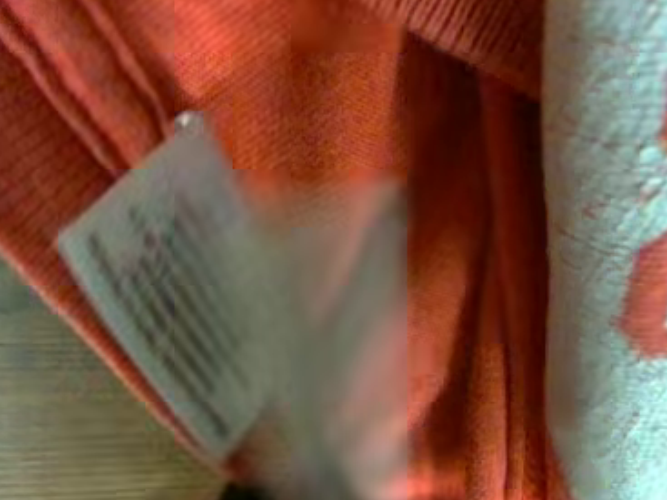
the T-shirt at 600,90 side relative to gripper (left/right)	right
